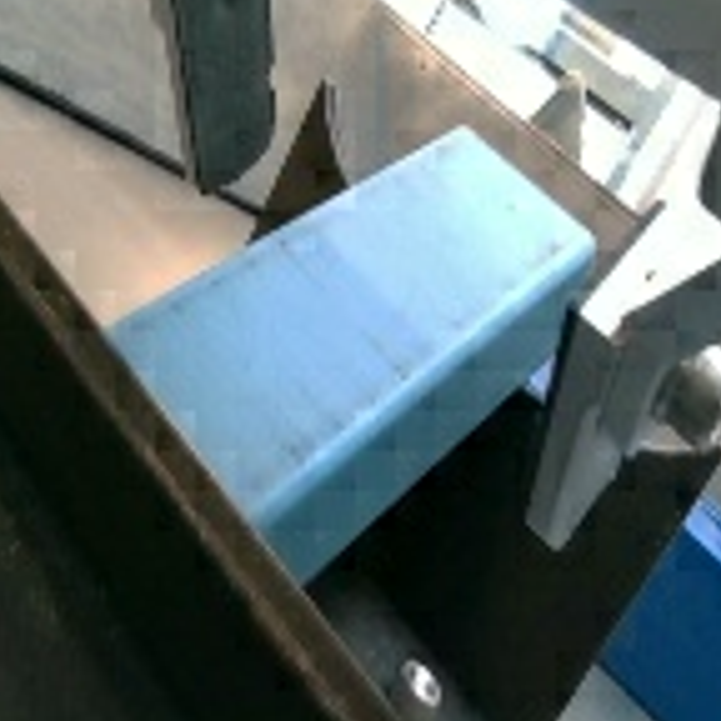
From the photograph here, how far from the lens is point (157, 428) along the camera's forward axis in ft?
0.326

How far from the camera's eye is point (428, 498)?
184 millimetres

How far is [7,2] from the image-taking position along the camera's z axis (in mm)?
343

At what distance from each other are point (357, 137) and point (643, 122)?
2226mm

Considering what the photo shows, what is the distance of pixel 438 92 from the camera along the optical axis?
0.687 meters

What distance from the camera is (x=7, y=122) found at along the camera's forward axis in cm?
30.3

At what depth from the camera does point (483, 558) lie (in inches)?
6.97

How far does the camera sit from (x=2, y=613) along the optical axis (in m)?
0.115

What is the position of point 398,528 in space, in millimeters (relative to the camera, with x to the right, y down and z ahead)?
(9, 31, 187)

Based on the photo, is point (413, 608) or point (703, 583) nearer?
point (413, 608)

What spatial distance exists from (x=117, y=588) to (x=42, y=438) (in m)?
0.023

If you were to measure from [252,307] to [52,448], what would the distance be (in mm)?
38

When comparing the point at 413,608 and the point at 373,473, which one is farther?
the point at 413,608

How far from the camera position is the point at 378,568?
0.621 feet

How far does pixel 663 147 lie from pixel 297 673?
275.7 cm

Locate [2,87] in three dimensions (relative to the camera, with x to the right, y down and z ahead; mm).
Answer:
(-152, -86, 334)

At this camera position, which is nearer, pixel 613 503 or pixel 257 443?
pixel 257 443
